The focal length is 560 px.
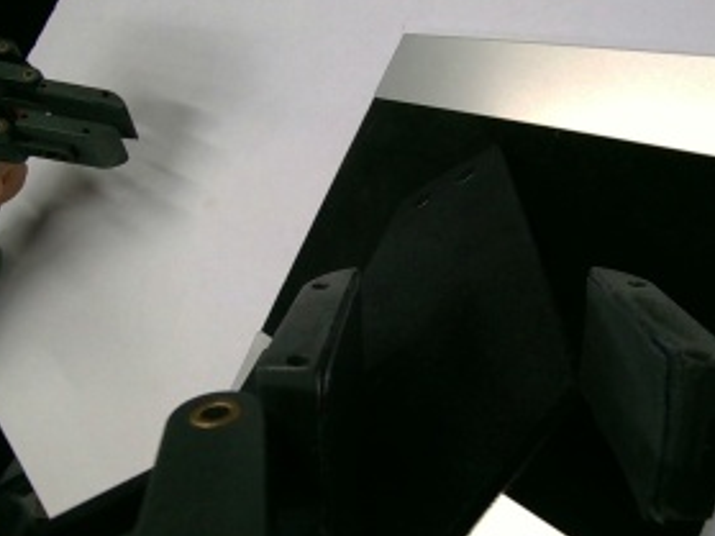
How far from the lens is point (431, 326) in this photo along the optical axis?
0.096m

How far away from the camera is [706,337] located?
0.225 feet

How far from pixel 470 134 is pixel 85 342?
9.03 inches

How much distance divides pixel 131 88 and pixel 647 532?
0.363 metres

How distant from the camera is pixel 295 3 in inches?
11.12

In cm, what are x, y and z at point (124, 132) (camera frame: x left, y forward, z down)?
(11.6, 29.5, -6.8)

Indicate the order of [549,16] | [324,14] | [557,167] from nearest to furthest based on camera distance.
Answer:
1. [557,167]
2. [549,16]
3. [324,14]

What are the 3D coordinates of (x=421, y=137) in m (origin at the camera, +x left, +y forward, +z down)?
(-0.023, 0.198, -0.047)

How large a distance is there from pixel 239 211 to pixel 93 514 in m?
0.202

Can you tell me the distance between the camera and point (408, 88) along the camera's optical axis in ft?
0.692

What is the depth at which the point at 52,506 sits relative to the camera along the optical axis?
277mm

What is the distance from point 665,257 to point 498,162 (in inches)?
2.09

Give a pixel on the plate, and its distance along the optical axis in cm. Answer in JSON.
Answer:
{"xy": [680, 221], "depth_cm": 13.4}

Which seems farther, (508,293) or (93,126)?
(93,126)

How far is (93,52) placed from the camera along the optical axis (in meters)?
0.419

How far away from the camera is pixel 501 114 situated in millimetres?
180

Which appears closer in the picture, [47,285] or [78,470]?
[78,470]

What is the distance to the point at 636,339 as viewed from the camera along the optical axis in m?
0.074
